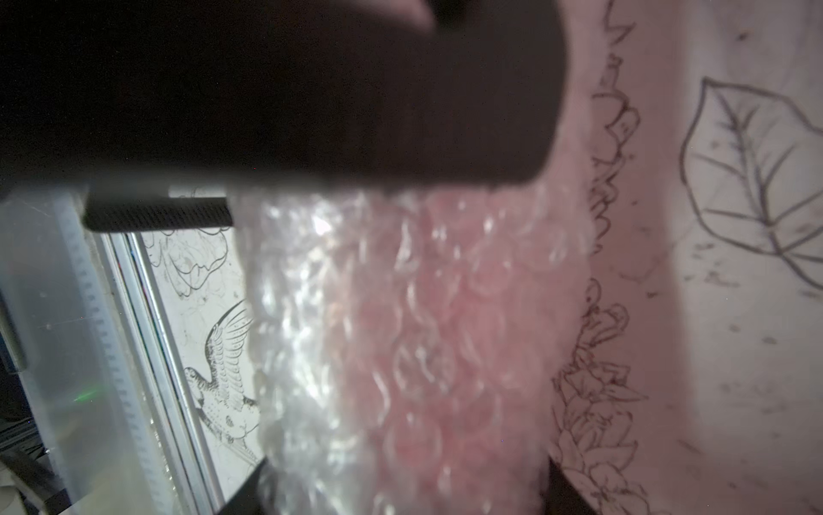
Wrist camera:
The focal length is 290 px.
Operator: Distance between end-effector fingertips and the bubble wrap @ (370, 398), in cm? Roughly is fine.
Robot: 5
